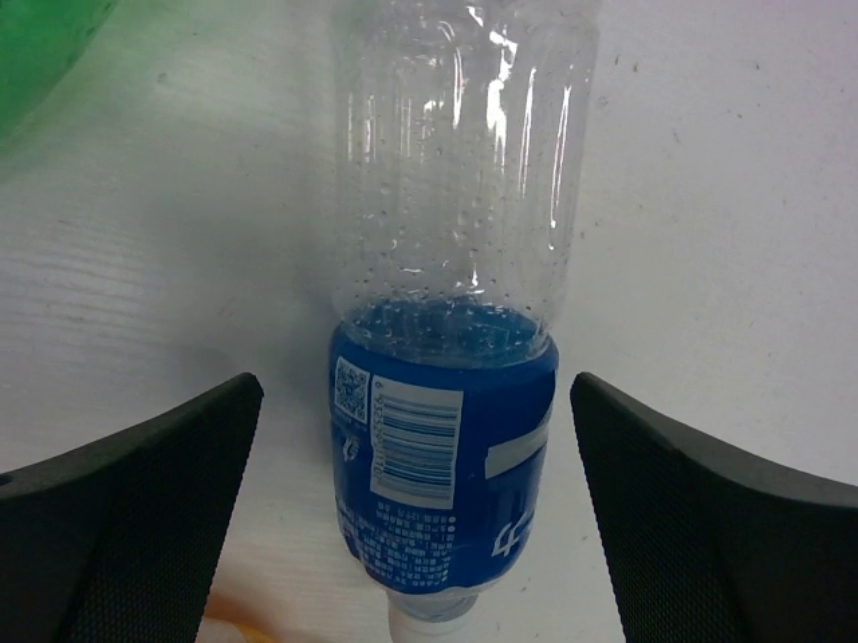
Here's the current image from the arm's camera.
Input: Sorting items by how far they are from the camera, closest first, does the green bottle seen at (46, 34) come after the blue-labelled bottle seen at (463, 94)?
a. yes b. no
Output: b
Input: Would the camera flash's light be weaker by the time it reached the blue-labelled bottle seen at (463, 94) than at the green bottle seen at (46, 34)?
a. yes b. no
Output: a
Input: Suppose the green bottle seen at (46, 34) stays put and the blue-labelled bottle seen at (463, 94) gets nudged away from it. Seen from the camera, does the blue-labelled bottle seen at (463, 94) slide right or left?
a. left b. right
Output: b
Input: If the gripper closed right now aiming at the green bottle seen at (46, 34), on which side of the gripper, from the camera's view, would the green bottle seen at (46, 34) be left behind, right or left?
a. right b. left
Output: b
